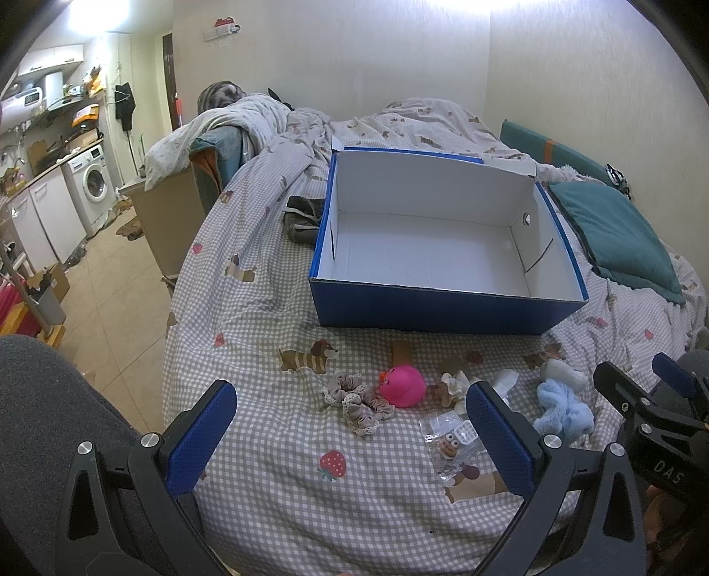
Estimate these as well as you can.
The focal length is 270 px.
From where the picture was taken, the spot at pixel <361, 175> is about 38.5 cm away.
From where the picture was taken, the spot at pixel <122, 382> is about 75.9 cm away.
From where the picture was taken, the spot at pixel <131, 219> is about 170.0 cm away.
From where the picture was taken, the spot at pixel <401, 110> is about 113.7 cm away.
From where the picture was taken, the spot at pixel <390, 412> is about 25.0 cm away.
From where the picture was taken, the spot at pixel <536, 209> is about 34.7 cm away.
